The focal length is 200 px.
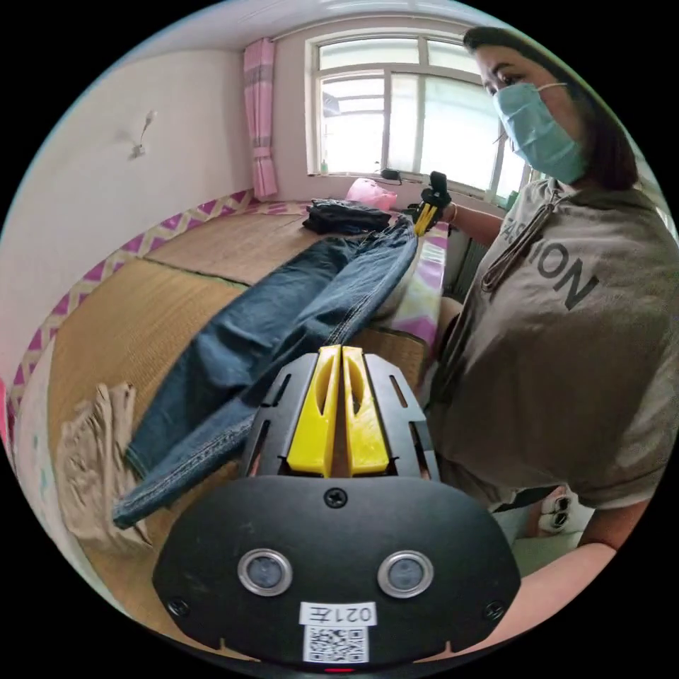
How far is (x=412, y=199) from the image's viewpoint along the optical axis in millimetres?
1871

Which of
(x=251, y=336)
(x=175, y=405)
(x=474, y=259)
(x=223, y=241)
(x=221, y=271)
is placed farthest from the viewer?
(x=474, y=259)

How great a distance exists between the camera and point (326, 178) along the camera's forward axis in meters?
2.092

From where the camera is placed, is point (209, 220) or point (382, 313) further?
point (209, 220)

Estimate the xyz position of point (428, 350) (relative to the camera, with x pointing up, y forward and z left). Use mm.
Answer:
(-15, 548, -256)

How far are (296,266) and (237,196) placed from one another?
108.42 inches

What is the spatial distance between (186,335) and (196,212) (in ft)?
8.510

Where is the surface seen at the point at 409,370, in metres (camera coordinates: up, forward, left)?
(-0.065, 0.499, -0.179)

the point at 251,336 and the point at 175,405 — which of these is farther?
the point at 251,336

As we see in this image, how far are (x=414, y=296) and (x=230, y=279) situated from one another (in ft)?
2.699

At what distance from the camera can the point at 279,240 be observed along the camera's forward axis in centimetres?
116.8

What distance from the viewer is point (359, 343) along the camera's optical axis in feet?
1.807

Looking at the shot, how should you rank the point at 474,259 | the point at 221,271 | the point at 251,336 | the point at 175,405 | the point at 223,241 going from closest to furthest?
the point at 175,405, the point at 251,336, the point at 221,271, the point at 223,241, the point at 474,259

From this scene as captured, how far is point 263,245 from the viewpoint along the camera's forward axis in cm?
111.9

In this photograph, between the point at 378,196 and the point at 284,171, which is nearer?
the point at 378,196

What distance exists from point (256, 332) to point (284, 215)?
5.756ft

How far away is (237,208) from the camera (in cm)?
239.1

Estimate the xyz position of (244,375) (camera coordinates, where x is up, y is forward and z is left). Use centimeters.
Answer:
(-7.7, 46.6, 24.3)

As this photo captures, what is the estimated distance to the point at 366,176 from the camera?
1.949 m

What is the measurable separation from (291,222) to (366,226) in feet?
2.220

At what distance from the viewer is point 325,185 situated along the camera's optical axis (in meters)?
2.163

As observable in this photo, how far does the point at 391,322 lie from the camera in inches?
24.70

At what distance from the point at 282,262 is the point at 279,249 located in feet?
0.650
